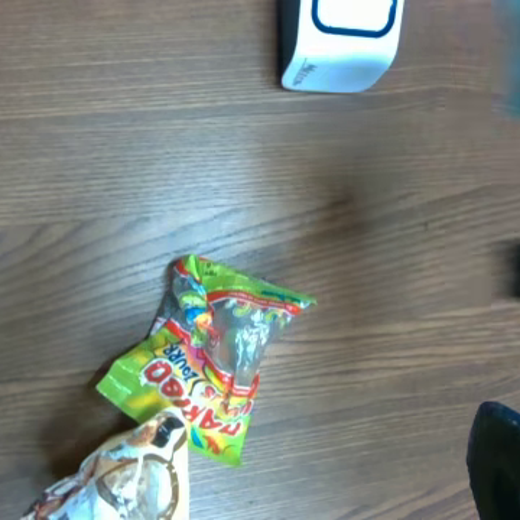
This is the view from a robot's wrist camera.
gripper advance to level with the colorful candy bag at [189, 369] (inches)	9
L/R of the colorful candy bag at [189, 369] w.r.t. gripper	left
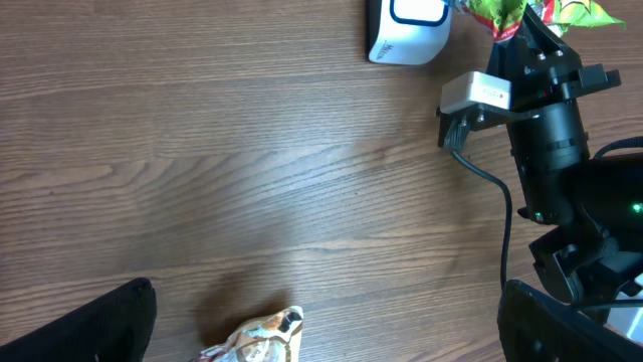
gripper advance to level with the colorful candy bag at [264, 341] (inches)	6
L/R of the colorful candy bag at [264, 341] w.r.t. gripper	left
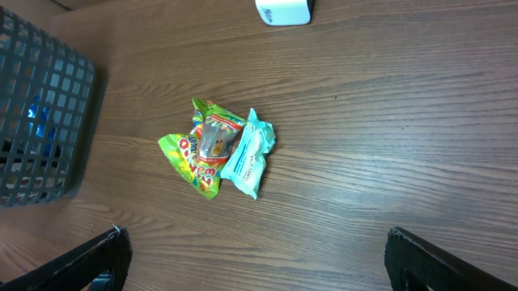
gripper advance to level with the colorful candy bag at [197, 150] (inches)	13
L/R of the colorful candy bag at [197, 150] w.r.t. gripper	left
